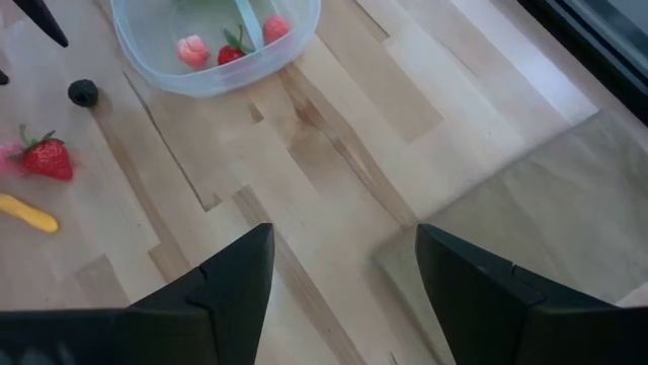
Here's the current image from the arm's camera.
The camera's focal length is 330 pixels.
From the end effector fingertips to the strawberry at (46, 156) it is 29.3 centimeters.
